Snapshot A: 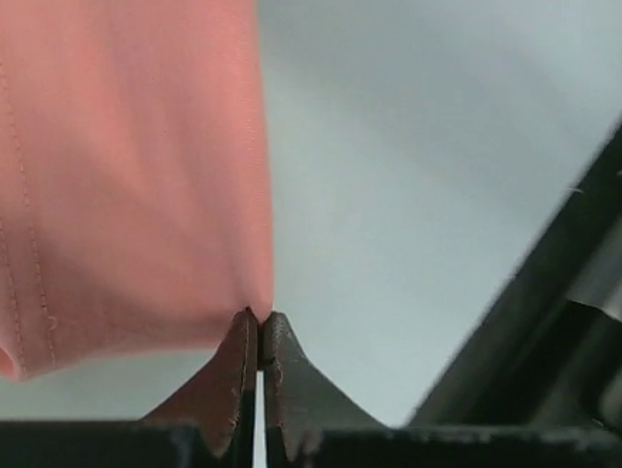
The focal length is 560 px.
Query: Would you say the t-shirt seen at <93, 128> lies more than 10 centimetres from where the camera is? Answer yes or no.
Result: yes
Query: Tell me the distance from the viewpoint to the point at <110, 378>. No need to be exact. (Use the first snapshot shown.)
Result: 16 centimetres
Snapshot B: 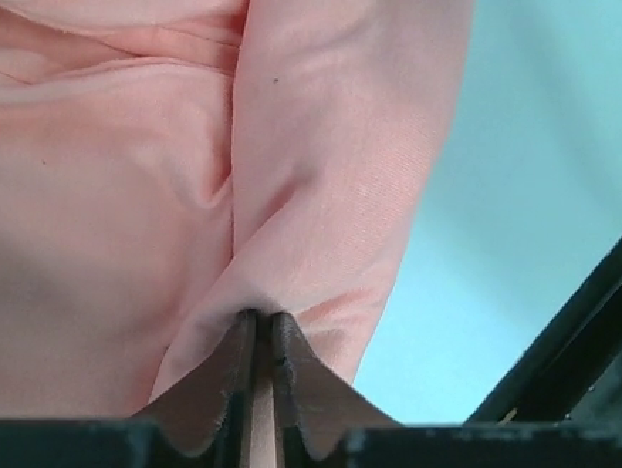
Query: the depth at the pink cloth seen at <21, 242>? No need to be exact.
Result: 13 centimetres
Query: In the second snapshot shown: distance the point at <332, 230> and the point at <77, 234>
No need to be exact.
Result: 6 centimetres
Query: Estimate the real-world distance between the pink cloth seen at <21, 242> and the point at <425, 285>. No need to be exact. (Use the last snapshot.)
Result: 13 centimetres
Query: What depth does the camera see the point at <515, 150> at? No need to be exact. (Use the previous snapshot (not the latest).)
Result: 19 centimetres
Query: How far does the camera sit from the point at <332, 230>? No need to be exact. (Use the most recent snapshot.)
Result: 14 centimetres
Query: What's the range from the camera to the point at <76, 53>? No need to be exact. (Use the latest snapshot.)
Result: 12 centimetres
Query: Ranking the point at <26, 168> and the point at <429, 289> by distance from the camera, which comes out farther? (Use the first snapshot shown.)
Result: the point at <429, 289>
